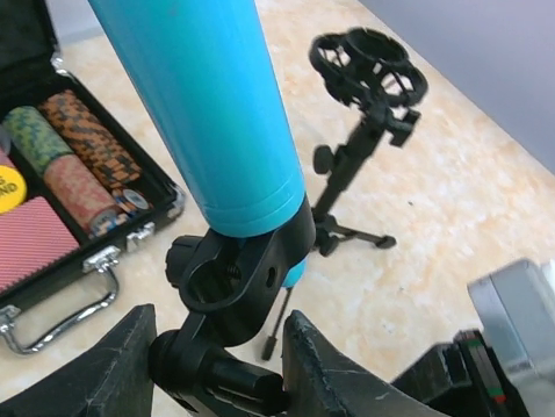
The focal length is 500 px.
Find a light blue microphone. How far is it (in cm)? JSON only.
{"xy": [182, 30], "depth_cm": 10.1}
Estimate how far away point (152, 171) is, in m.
0.481
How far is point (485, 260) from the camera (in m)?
0.547
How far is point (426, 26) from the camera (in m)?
0.769
